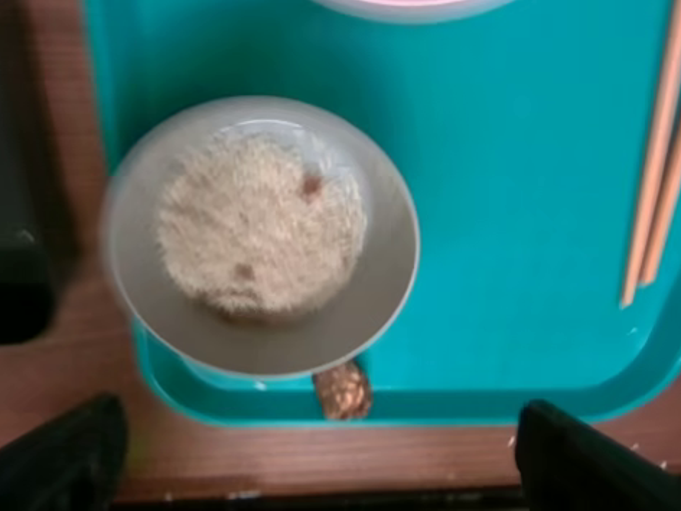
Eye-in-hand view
From the lens, the bowl located at (295,350) is about 21.9 cm away.
The width across the bowl located at (295,350) works out to 12.2 cm.
